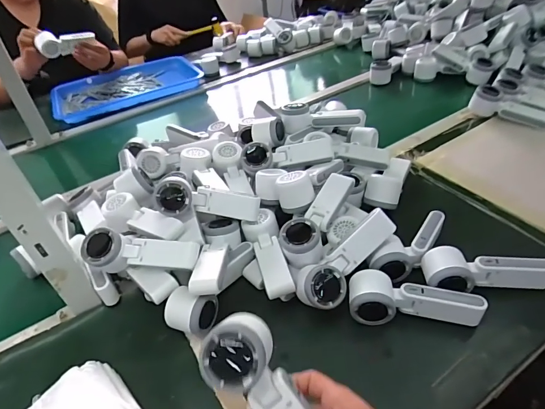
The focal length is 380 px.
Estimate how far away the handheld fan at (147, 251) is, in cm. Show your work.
Endpoints: (81, 245), (194, 265)
Physical span ≈ 16.5 cm
Span in the image = sqrt((194 - 81)^2 + (265 - 245)^2) = 115 px
Distance from the camera = focal length * physical span / span in the image = 380 * 16.5 / 115 = 54.5 cm
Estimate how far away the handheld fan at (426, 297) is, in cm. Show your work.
Endpoints: (348, 299), (486, 300)
Physical span ≈ 18.4 cm
Span in the image = sqrt((486 - 348)^2 + (300 - 299)^2) = 138 px
Distance from the camera = focal length * physical span / span in the image = 380 * 18.4 / 138 = 50.7 cm
